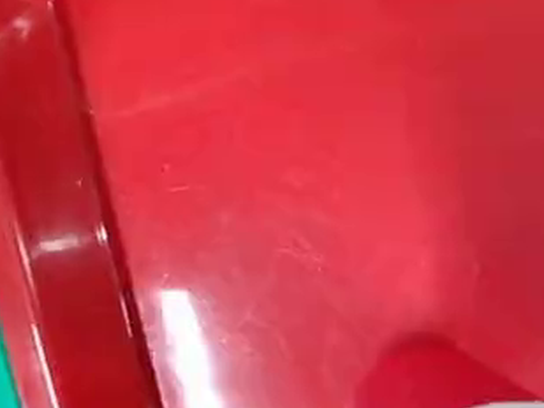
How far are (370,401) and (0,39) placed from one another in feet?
0.476

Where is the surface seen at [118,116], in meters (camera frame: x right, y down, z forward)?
(-0.047, -0.027, 0.229)

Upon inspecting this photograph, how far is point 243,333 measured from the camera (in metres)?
0.221

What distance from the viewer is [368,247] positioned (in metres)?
0.207

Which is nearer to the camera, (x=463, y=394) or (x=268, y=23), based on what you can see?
(x=463, y=394)

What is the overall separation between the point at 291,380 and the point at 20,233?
3.59 inches

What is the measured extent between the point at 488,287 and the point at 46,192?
134mm

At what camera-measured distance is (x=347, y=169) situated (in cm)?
20.8

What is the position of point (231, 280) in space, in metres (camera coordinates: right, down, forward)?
(-0.012, 0.025, 0.221)

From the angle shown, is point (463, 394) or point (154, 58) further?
point (154, 58)

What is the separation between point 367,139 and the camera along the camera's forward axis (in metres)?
0.205

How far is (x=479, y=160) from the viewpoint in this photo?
0.196m

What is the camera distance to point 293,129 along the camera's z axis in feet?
0.695

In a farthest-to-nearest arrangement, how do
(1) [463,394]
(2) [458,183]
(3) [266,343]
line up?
(3) [266,343]
(2) [458,183]
(1) [463,394]

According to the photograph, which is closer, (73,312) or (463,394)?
(463,394)

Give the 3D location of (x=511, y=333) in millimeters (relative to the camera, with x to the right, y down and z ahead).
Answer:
(72, 39, 196)

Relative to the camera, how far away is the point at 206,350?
8.88 inches

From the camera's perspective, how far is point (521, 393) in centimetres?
18.6

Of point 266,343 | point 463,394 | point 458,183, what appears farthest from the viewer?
point 266,343

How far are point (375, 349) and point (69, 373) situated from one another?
92 mm

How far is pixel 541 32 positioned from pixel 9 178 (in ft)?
0.508

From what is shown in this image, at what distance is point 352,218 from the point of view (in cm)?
20.8

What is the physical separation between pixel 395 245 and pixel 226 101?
0.068 meters
